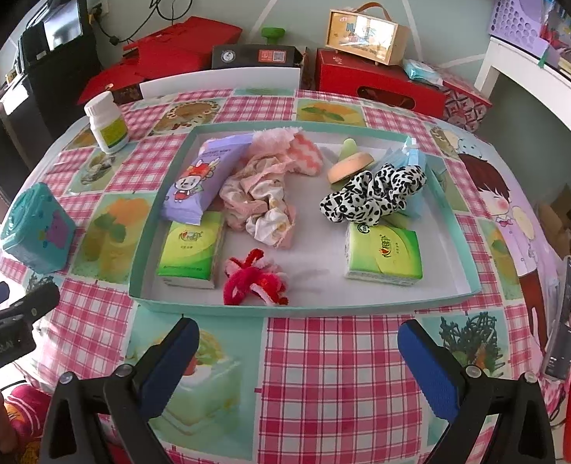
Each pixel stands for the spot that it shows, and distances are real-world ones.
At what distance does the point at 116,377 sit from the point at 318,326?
141mm

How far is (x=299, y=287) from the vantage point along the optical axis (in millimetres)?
182

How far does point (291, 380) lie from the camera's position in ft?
0.465

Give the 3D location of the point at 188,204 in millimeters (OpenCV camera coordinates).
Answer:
(-77, -23, 180)

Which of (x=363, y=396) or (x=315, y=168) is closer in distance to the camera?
(x=363, y=396)

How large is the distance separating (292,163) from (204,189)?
83 millimetres

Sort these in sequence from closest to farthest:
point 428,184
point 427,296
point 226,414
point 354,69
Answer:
point 226,414 < point 427,296 < point 428,184 < point 354,69

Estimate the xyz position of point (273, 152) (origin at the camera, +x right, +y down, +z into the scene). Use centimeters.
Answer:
(-1.2, -7.8, 22.6)

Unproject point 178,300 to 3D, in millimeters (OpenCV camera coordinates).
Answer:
(-87, 54, 173)

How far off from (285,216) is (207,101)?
0.327 meters

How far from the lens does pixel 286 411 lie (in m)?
0.127

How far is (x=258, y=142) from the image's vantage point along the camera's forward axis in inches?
9.00

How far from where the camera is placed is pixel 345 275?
0.183 metres

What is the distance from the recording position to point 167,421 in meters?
0.117

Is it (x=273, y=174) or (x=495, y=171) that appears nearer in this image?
(x=273, y=174)

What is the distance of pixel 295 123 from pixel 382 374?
0.282m

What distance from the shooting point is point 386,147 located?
0.293 m

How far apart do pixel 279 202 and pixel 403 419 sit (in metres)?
0.201

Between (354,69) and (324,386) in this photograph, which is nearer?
(324,386)

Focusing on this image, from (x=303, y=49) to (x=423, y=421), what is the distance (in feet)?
2.867

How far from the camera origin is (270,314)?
0.158 metres

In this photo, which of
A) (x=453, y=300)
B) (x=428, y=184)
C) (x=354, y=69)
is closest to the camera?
(x=453, y=300)

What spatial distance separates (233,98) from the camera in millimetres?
379
